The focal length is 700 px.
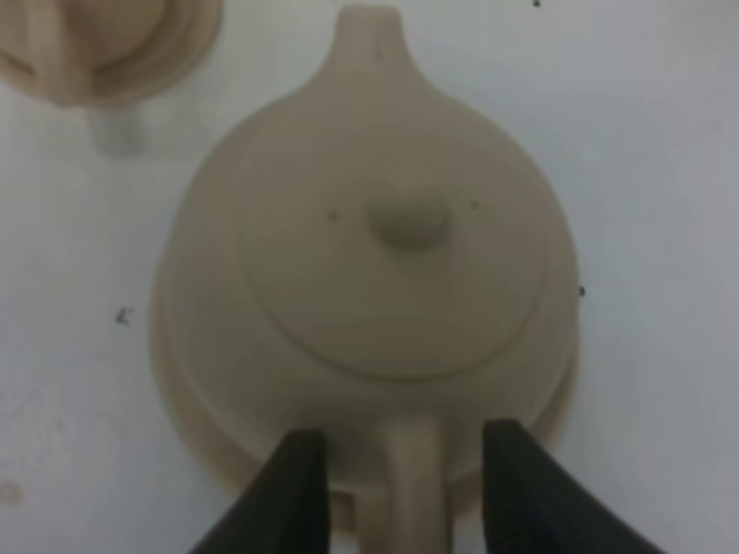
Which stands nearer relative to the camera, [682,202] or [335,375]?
[335,375]

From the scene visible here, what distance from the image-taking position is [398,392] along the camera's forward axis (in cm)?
11.9

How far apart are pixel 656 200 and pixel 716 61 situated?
60 mm

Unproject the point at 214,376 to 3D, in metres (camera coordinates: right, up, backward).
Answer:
(-0.029, -0.018, -0.130)

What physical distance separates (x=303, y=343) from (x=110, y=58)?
12.8cm

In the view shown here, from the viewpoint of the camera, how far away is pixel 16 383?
0.593ft

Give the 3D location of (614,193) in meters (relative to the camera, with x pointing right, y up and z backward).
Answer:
(0.075, 0.026, -0.219)

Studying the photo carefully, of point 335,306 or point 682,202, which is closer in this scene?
point 335,306

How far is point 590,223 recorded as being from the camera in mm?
215

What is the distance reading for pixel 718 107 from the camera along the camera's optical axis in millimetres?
234

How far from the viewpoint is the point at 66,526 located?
0.171 meters

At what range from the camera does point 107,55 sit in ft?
0.662

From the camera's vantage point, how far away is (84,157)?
0.203m

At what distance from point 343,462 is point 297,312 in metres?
0.028

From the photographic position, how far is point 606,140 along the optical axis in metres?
0.225

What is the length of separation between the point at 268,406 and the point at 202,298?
2.3cm

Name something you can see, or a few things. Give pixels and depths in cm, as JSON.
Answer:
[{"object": "handle", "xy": [411, 501], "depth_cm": 11.5}]

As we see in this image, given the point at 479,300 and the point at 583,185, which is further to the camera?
the point at 583,185
